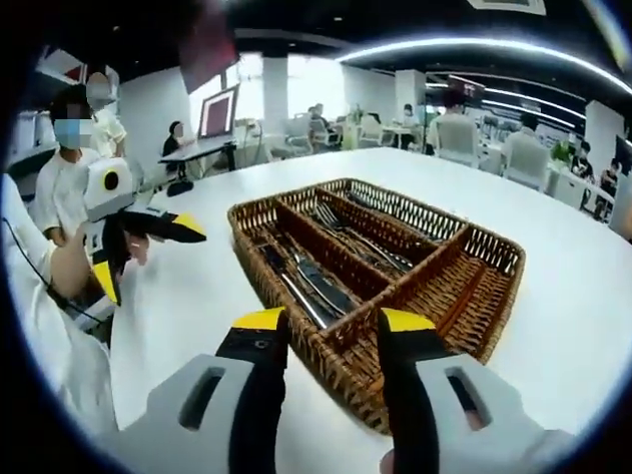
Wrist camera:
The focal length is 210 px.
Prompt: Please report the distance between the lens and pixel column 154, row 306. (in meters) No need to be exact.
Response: 0.20 meters

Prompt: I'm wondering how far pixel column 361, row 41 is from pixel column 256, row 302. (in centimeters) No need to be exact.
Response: 457 centimeters

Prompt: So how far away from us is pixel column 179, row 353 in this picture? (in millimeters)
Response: 153 millimeters

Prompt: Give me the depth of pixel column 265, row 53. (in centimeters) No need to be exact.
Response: 276 centimeters

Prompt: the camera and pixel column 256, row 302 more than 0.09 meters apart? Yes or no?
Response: Yes

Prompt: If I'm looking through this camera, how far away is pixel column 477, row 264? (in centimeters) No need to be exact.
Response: 22 centimeters

